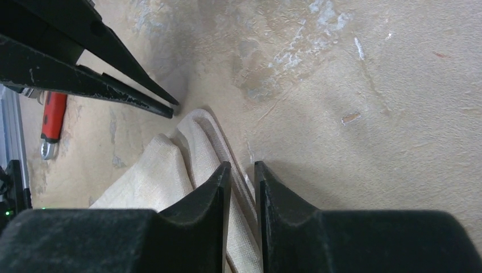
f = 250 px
> Which direction, right or left, do you sweep the red handle to get it farther from the gripper, as the camera sees it?
Left
> To drag the red handle away from the centre of the photo, which way should it be pulled, right or left?
Left
